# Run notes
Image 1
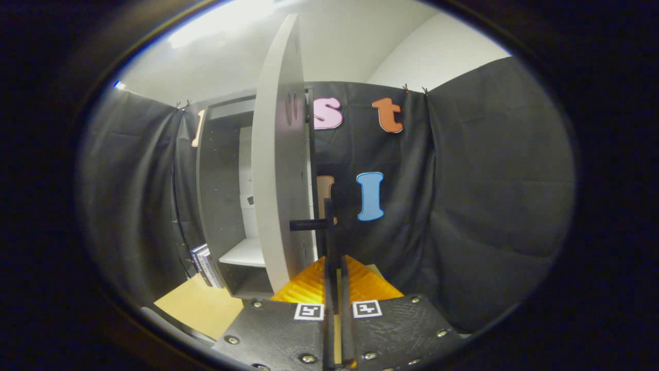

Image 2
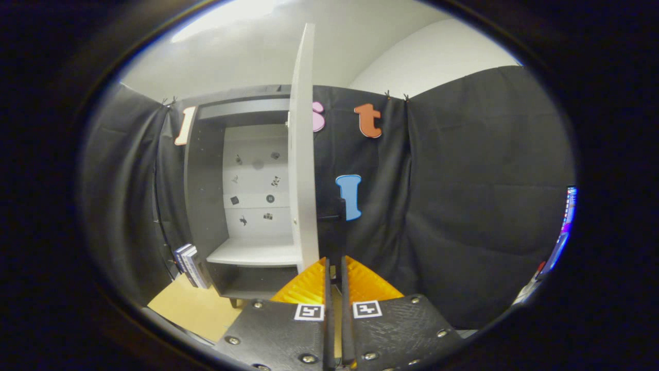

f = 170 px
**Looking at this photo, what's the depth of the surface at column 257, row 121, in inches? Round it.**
11 inches

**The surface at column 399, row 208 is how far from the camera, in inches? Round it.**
21 inches

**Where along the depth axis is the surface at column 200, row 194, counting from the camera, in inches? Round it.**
9 inches

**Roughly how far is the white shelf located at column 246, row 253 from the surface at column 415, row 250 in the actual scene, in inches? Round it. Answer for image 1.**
20 inches

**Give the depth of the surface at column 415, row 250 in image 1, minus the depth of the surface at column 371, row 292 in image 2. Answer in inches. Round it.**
16 inches

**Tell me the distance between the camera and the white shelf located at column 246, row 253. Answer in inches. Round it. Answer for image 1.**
10 inches

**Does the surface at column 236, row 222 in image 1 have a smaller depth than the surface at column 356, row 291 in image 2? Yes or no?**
no

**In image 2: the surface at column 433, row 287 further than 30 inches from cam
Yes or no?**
no

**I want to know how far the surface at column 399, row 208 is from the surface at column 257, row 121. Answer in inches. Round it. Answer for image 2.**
19 inches

